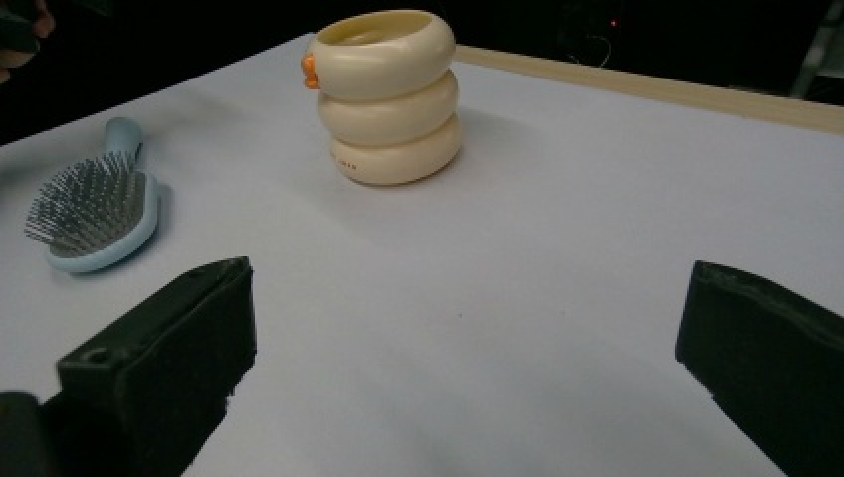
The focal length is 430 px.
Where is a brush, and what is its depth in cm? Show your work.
Location: (94, 209)
Opposite edges: (48, 255), (140, 169)
Span in pixels = √((140 - 48)² + (255 - 169)²) = 126 px
True span ≈ 9.0 cm
Depth = focal length × true span / span in pixels = 430 × 9.0 / 126 = 30.7 cm
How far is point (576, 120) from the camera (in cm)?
35.9
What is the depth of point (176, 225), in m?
0.32
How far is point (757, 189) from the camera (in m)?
0.26
